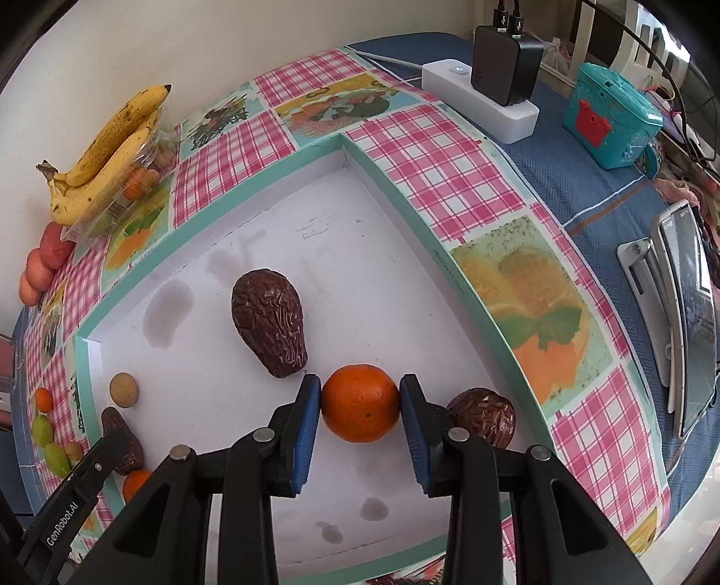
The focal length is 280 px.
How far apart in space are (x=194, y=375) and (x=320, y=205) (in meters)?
0.138

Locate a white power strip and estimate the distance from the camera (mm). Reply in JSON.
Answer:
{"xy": [477, 101], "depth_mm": 179}

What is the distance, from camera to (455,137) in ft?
0.595

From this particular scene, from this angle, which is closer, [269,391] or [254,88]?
[269,391]

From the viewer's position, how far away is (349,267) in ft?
0.522

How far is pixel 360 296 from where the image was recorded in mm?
152

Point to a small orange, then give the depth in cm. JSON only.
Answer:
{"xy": [361, 403], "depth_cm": 10.5}

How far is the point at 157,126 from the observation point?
19.6 centimetres

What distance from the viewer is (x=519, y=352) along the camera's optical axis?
132 mm

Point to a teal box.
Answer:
(610, 120)

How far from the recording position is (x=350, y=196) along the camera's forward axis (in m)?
0.175

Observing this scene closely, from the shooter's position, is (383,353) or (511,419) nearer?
(511,419)

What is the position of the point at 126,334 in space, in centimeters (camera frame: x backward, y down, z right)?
(-17.4, 3.1, -19.7)

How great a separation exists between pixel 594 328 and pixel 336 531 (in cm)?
19.2

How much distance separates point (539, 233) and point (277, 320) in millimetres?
166

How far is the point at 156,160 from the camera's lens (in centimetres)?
21.4

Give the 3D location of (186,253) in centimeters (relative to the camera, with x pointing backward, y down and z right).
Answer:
(-17.7, -3.0, -12.7)

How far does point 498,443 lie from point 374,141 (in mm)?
206

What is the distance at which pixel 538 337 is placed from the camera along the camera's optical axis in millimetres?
132

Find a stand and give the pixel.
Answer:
(649, 311)

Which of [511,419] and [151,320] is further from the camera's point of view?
[151,320]
